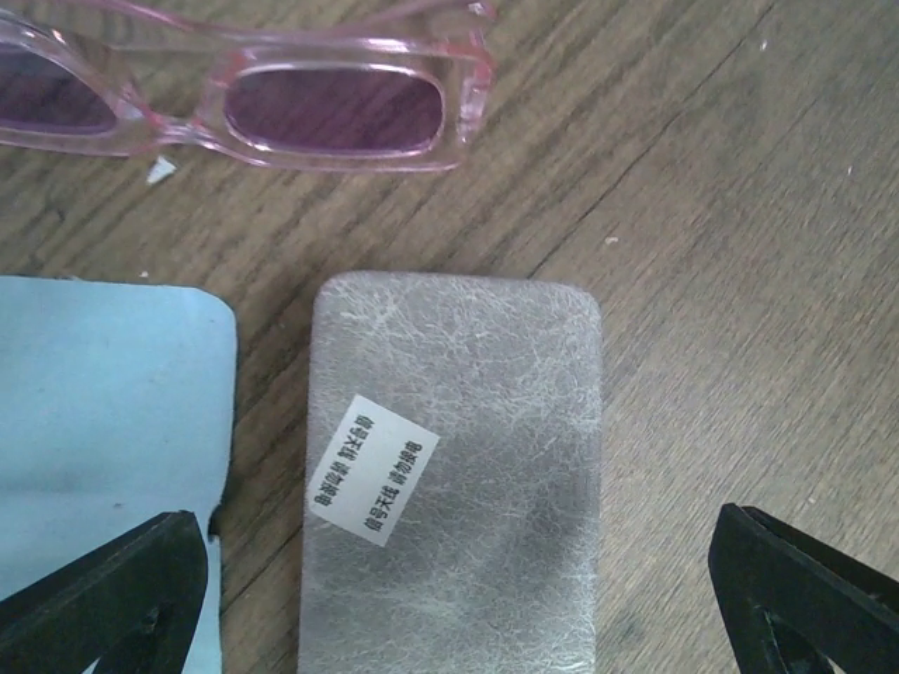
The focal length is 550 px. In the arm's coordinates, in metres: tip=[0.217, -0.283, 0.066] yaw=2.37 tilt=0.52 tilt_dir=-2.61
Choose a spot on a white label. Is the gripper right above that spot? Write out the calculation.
White label: pixel (379, 452)
Where the gripper would land: (442, 510)
Gap right in the picture ~ -0.014 m
Gap up in the picture ~ 0.013 m
Picture right, in the arm's axes = (cos(yaw), sin(yaw)) = (cos(2.37), sin(2.37)) = (-0.717, 0.697)
Picture up, in the arm's axes = (-sin(yaw), cos(yaw)) = (-0.697, -0.717)
Move = gap right * picture right + gap up * picture up = -0.014 * (-0.717, 0.697) + 0.013 * (-0.697, -0.717) = (0.001, -0.019) m
Target = tip + move = (0.217, -0.283) + (0.001, -0.019) = (0.218, -0.302) m
Length of the move = sqrt(0.001**2 + (-0.019)**2) = 0.019 m
Lined up (within 0.02 m)? 0.019 < 0.02, so yes
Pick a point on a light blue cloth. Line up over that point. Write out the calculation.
Light blue cloth: pixel (117, 372)
Where the gripper would land: (442, 510)
Gap right in the picture ~ -0.081 m
Gap up in the picture ~ 0.032 m
Picture right, in the arm's axes = (cos(yaw), sin(yaw)) = (cos(2.37), sin(2.37)) = (-0.717, 0.697)
Picture up, in the arm's axes = (-sin(yaw), cos(yaw)) = (-0.697, -0.717)
Move = gap right * picture right + gap up * picture up = -0.081 * (-0.717, 0.697) + 0.032 * (-0.697, -0.717) = (0.036, -0.079) m
Target = tip + move = (0.217, -0.283) + (0.036, -0.079) = (0.253, -0.362) m
Length of the move = sqrt(0.036**2 + (-0.079)**2) = 0.087 m
Lined up before moving (within 0.02 m)? 0.087 >= 0.02, so no
